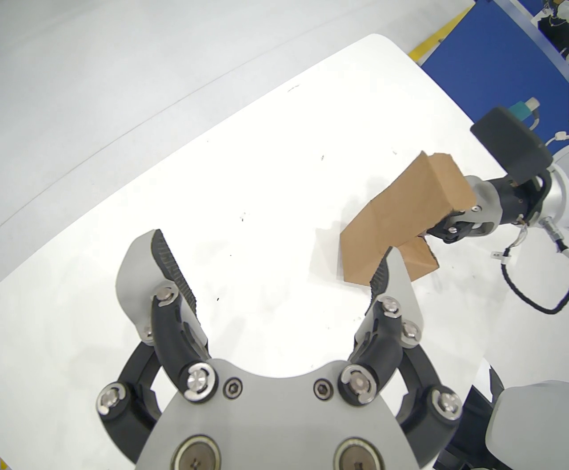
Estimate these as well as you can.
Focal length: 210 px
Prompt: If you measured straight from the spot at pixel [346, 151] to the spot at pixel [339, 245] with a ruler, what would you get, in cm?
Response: Looks like 17.5 cm.

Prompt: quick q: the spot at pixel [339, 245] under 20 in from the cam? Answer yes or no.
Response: Yes.

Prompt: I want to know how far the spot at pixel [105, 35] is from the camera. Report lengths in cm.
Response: Looks like 107.3 cm.

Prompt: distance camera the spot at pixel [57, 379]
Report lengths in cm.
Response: The spot at pixel [57, 379] sits about 20.7 cm away.

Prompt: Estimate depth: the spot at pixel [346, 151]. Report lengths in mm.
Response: I'd say 376 mm.

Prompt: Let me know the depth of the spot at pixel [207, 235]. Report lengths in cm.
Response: It's roughly 28.4 cm from the lens.

